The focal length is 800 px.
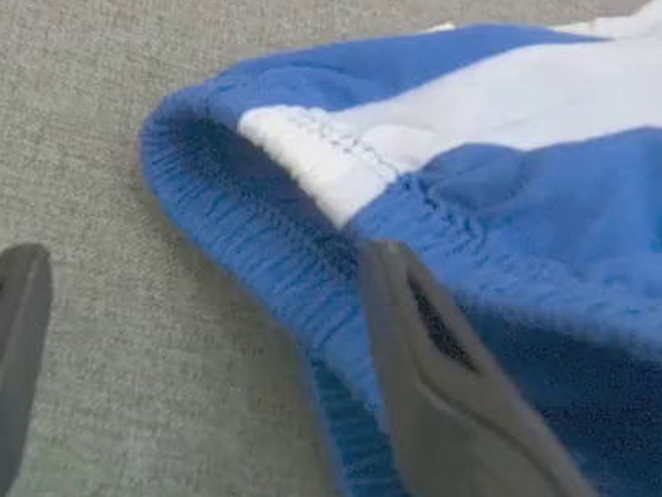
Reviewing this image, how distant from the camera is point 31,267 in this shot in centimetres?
9.8

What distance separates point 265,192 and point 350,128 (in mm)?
18

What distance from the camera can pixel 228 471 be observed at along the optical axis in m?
0.129

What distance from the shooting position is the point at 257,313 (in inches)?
5.72

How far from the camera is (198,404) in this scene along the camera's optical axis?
0.132m

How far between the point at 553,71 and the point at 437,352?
11.5cm

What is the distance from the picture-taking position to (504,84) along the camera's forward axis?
17.6 cm

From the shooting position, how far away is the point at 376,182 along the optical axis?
0.424ft

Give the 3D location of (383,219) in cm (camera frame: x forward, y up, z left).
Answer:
(12.5, 0.5, -0.7)

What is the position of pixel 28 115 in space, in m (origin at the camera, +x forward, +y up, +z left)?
(0.142, 0.025, 0.056)

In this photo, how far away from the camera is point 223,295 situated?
0.143m

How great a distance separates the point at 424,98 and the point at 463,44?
24 millimetres

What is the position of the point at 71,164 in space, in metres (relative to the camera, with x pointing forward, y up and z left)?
(0.141, 0.016, 0.048)

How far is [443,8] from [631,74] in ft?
0.161

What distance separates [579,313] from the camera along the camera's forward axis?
0.114m

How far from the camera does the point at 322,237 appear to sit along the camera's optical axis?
135mm
